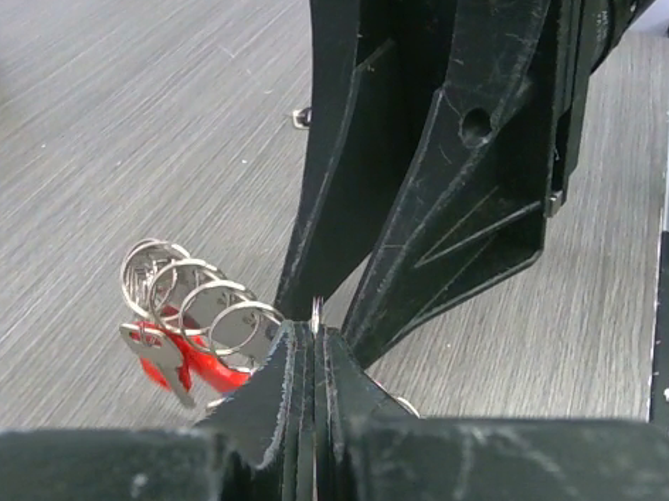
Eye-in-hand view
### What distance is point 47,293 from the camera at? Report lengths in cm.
I'd estimate 32.0 centimeters.

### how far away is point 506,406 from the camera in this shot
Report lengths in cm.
28.4 centimeters from the camera.

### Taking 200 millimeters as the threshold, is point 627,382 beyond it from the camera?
yes

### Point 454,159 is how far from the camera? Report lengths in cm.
It's about 14.8 centimeters away.

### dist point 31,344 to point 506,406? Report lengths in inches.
~10.0 inches

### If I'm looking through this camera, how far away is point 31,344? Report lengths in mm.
Roughly 296 millimeters.

